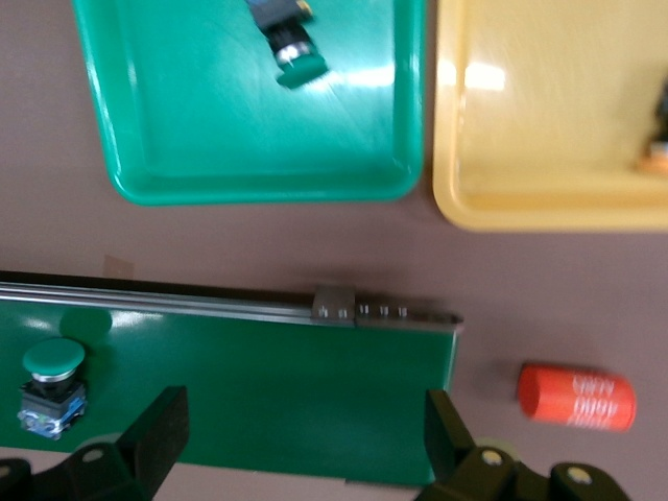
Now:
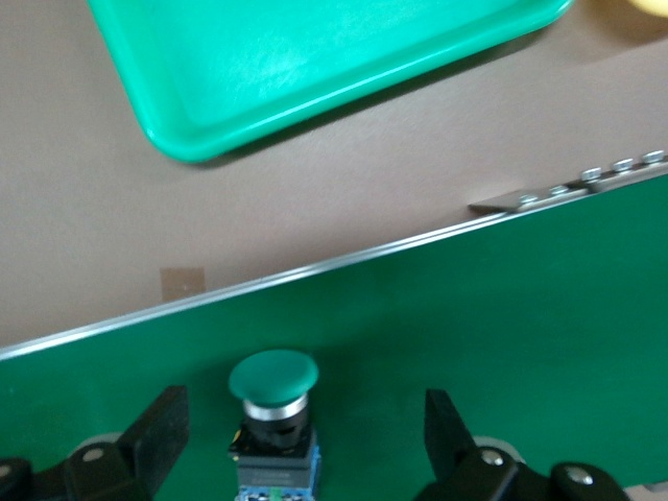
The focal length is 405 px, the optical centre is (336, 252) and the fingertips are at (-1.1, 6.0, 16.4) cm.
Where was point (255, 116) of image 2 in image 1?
[189, 188]
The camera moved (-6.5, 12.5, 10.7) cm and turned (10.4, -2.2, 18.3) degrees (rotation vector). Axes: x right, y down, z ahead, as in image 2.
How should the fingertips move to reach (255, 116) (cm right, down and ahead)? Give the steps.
In image 1: (189, 188)
Lens distortion: small
Corrected for the turn = (189, 188) rotated by (-10.4, 2.2, -18.3) degrees = (206, 307)
Parallax in y = 307 - 116 = 191 px
Pixels from centre = 307 - 252 = 55 px
Depth = (focal length · move down - pixels from centre · move ahead) / parallax = (405 · 12.5 - 55 · 10.7) / 191 = (5062.5 - 588.5) / 191 = 4474 / 191 = 23.4 cm
Right of the camera = (x - centre x) · depth / focal length = (255 - 336) · 23.4 / 405 = -4.7 cm
Down from the camera = (y - centre y) · depth / focal length = (116 - 252) · 23.4 / 405 = -7.9 cm
Offset = (right, down, depth) - fingertips = (-4.7, -7.9, 23.4) - (-1.1, 6.0, 16.4) = (-3.6, -13.9, 7.0) cm
Between the fingers? no
